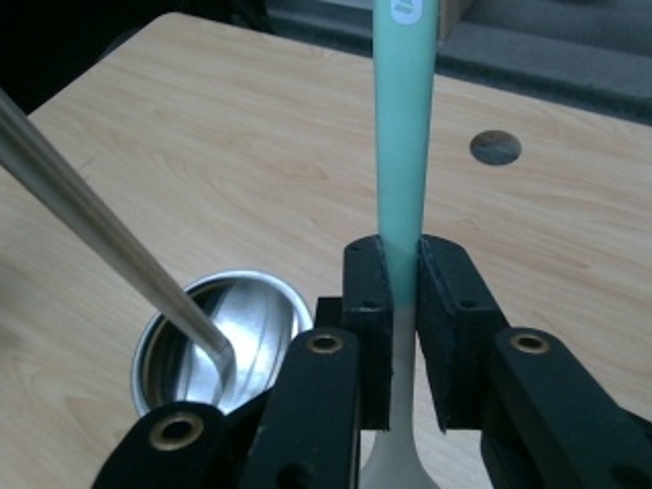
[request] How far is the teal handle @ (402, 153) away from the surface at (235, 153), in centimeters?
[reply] About 42.3cm.
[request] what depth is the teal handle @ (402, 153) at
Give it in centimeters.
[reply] About 8.6cm.
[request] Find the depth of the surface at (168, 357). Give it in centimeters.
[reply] About 36.3cm.
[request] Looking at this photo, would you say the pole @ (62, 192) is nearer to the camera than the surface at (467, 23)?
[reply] Yes.
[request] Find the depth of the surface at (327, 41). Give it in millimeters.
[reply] About 1654mm.
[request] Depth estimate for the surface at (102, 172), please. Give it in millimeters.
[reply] About 506mm.
